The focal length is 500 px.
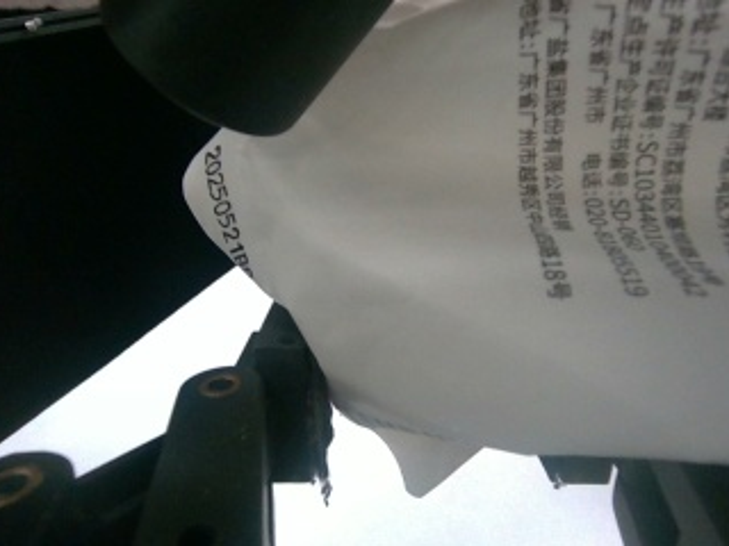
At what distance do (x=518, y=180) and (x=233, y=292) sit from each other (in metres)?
0.44

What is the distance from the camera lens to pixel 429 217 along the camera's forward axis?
6.9 cm

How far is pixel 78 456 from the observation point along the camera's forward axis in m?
0.33

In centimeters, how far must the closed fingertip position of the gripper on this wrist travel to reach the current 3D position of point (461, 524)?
13.5

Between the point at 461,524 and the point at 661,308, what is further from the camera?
the point at 461,524

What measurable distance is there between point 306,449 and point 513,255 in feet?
0.15

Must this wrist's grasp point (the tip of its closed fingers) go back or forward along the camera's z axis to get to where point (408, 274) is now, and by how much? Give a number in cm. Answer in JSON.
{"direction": "back", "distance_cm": 4.2}

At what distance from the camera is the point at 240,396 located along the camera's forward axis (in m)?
0.07

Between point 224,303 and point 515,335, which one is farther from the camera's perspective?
point 224,303

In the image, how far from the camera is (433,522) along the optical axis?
20.7 cm

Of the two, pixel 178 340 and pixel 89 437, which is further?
pixel 178 340

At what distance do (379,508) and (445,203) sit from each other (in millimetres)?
192

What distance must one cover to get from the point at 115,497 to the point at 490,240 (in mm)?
57

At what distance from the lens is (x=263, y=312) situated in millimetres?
421

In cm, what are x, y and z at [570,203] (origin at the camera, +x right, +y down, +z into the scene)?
(2.5, -0.8, 5.8)

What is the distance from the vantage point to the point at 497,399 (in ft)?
0.22

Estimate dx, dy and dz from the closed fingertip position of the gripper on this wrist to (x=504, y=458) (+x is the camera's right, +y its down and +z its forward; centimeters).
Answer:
(5.2, 7.8, 11.1)

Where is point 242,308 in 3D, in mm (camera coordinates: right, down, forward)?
(-107, 31, 441)

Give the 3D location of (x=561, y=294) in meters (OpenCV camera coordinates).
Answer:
(0.025, 0.003, 0.061)

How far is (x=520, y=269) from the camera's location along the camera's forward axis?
0.06 metres

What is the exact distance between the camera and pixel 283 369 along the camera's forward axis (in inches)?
3.14

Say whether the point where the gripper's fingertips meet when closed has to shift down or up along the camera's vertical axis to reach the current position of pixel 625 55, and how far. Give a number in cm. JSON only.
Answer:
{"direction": "up", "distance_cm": 2.9}

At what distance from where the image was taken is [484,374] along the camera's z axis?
0.07m

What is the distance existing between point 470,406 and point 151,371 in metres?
0.38

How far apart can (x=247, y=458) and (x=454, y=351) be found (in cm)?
3.0

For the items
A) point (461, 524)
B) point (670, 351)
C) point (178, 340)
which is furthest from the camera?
point (178, 340)

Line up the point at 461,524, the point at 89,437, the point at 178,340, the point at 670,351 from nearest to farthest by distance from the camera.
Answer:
the point at 670,351 → the point at 461,524 → the point at 89,437 → the point at 178,340
